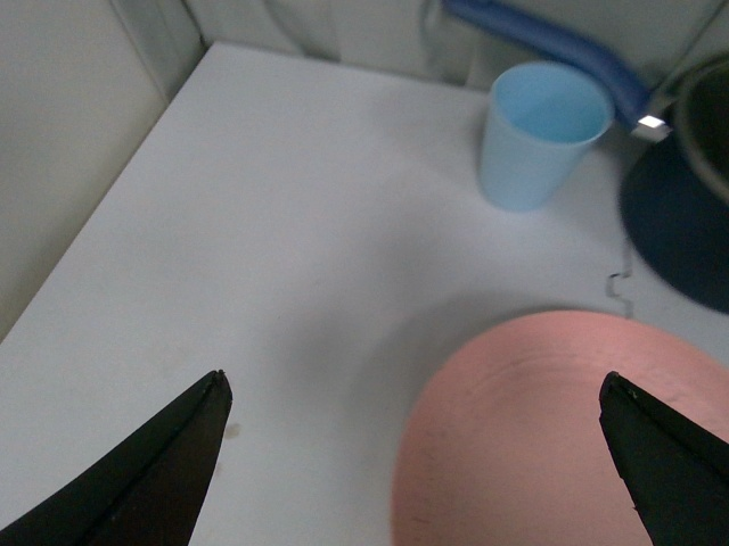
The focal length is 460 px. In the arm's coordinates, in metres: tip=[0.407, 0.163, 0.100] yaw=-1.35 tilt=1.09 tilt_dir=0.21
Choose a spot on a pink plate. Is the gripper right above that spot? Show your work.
Pink plate: pixel (505, 463)
Where the gripper would land: (369, 495)
Offset right in the picture ≈ 0.081 m
Offset up in the picture ≈ 0.018 m
Picture right, in the arm's axes = (cos(yaw), sin(yaw)) = (cos(-1.35), sin(-1.35)) = (0.219, -0.976)
Picture up, in the arm's axes = (-sin(yaw), cos(yaw)) = (0.976, 0.219)
Move = offset right × picture right + offset up × picture up = 0.081 × (0.219, -0.976) + 0.018 × (0.976, 0.219) = (0.035, -0.075) m
Target = tip + move = (0.407, 0.163) + (0.035, -0.075) = (0.442, 0.088) m
Length of the move = √(0.035² + (-0.075)²) = 0.083 m
Lined up (within 0.02 m)? 0.083 ≥ 0.02, so no
